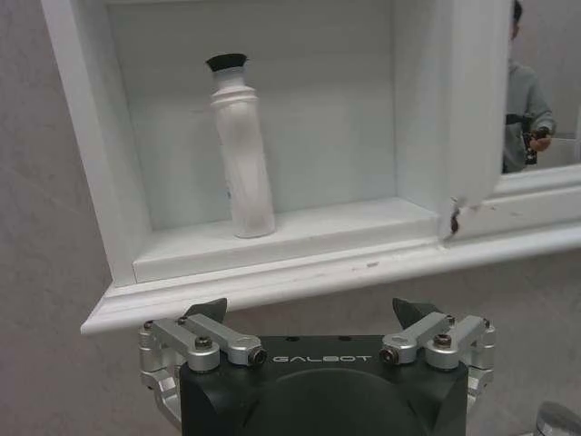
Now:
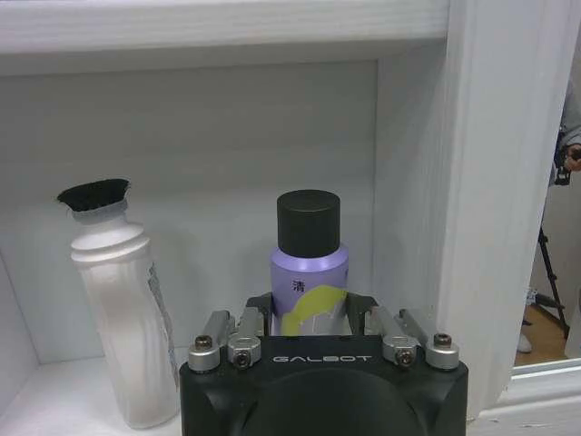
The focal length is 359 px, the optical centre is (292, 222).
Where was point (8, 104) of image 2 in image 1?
[144, 25]
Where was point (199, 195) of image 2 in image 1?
[272, 87]
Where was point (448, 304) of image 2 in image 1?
[454, 113]
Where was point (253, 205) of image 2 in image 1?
[310, 94]
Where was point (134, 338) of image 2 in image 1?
[252, 162]
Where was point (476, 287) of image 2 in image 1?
[470, 99]
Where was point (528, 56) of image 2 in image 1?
out of view
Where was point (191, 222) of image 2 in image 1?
[267, 108]
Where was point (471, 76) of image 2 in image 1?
out of view
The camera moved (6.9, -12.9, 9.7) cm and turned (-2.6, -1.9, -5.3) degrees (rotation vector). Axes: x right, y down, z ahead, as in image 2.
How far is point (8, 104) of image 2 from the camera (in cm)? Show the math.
Same point in image 1: (144, 25)
Lens distortion: small
With the camera's turn undone = (144, 25) rotated by (2.6, 1.9, 5.3) degrees = (174, -7)
Parallax in x = 174 − 8 = 166 px
Pixels from centre = 174 − 292 = -118 px
Depth = (focal length × move right − pixels from centre × move ahead) ÷ parallax = (359 × 6.9 − (-118) × 9.7) ÷ 166 = (2477.1 − (-1144.6)) ÷ 166 = 3621.7 ÷ 166 = 21.8 cm
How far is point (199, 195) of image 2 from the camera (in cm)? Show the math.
Same point in image 1: (272, 87)
Lens distortion: small
With the camera's turn undone = (272, 87) rotated by (2.6, 1.9, 5.3) degrees = (297, 67)
Parallax in y = 67 − 195 = -128 px
Pixels from centre = 67 − 222 = -155 px
Depth = (focal length × move down − pixels from centre × move ahead) ÷ parallax = (359 × (-12.9) − (-155) × 9.7) ÷ (-128) = (-4631.1 − (-1503.5)) ÷ (-128) = -3127.6 ÷ (-128) = 24.4 cm
